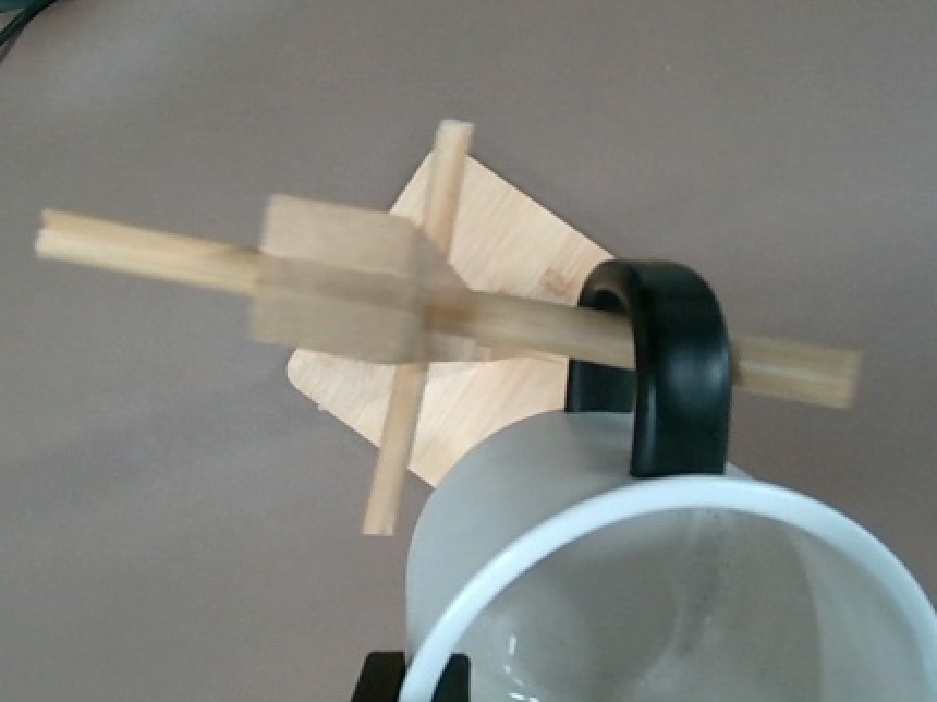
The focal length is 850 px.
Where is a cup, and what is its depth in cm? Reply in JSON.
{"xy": [665, 615], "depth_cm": 21.9}
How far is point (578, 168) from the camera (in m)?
0.466
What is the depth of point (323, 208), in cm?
14.1
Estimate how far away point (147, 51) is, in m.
0.482
